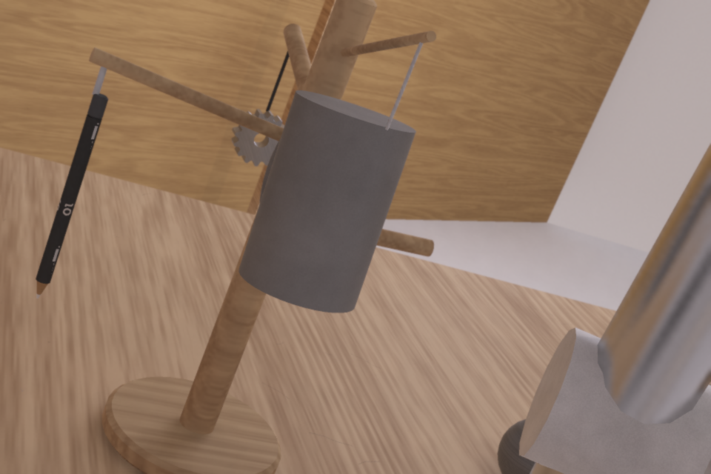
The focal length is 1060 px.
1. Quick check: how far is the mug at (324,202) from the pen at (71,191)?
0.16 m
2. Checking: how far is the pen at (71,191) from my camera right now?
0.59 m
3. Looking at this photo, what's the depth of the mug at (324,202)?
0.52 m
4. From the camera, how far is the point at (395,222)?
4.82 m
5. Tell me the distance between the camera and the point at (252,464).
0.66 m
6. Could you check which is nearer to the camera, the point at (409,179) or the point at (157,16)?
the point at (157,16)
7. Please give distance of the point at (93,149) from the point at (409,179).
1.75 m
